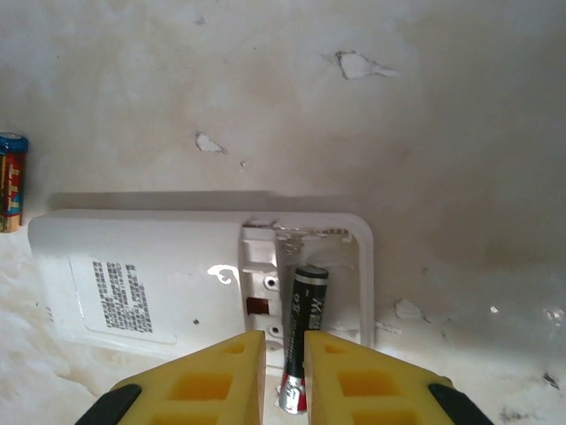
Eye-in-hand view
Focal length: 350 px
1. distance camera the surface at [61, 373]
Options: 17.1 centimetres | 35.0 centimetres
17.1 centimetres
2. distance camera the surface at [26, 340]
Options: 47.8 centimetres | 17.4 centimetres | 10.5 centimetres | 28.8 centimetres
17.4 centimetres
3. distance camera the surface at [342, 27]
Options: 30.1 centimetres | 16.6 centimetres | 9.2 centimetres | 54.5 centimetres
9.2 centimetres
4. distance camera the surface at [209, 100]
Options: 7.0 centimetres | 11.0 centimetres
11.0 centimetres
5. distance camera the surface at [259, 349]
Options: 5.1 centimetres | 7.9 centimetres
7.9 centimetres
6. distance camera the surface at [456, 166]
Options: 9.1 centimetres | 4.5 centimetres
9.1 centimetres
